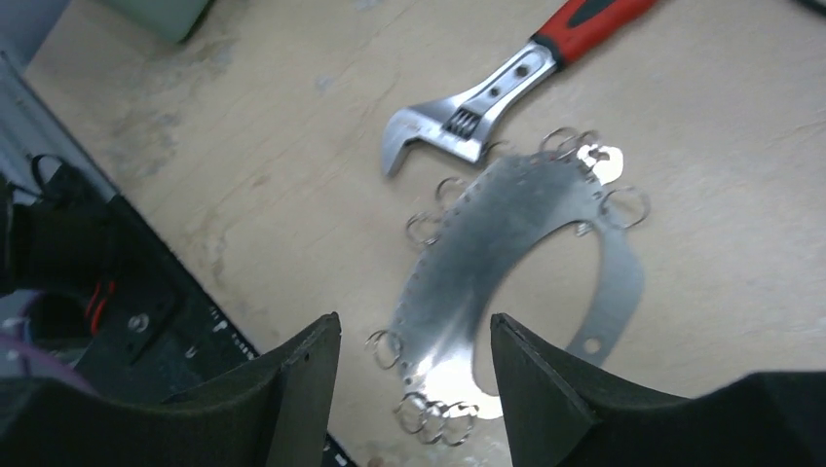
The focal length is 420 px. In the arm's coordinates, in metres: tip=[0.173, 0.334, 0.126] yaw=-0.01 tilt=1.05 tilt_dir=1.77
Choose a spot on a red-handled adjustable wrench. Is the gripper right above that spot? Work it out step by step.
Red-handled adjustable wrench: at (451, 122)
Spot straight below the gripper: (482, 318)
Error right in the image ~ -0.013 m
Error up in the image ~ 0.121 m
Image right, in the arm's axes = (cos(yaw), sin(yaw)) = (cos(-0.01), sin(-0.01)) = (1.000, -0.010)
Image up, in the arm's axes = (-sin(yaw), cos(yaw)) = (0.010, 1.000)
Move = error right * image right + error up * image up = -0.013 * (1.000, -0.010) + 0.121 * (0.010, 1.000) = (-0.012, 0.121) m
New position = tip + move = (0.173, 0.334) + (-0.012, 0.121) = (0.161, 0.455) m
Length of the move = sqrt((-0.012)**2 + 0.121**2) = 0.122 m
Lined up (within 0.02 m)? 0.122 >= 0.02, so no
